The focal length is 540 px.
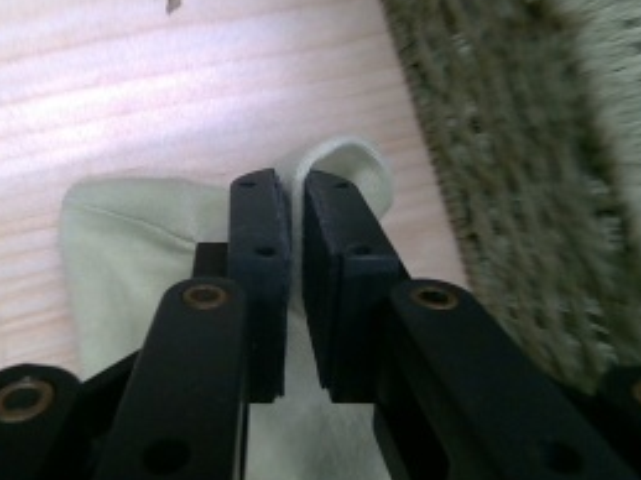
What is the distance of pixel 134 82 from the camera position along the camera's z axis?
0.16 metres

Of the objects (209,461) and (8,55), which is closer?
(209,461)

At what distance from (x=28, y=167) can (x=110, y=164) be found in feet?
0.08

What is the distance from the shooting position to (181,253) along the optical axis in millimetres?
160

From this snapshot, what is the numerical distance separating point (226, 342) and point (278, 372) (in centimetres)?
2.5

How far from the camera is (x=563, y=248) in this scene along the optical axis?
0.13 meters

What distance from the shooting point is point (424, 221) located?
0.584 ft

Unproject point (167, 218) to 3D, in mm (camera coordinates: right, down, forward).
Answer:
(-47, -6, 159)

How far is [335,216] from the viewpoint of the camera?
95mm

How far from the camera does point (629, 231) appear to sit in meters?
0.12

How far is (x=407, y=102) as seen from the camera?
179 mm

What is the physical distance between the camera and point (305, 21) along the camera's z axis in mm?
174

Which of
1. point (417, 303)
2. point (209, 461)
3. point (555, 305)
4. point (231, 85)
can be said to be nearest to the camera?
point (209, 461)

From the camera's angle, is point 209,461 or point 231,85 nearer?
point 209,461

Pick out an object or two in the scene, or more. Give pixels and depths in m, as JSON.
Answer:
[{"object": "sock", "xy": [122, 256], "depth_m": 0.156}, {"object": "basket", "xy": [533, 107], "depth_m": 0.129}]

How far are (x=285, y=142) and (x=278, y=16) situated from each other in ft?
0.14

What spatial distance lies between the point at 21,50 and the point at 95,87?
2.6 cm

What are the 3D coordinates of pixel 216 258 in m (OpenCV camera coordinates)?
(-0.019, 0.003, 0.096)
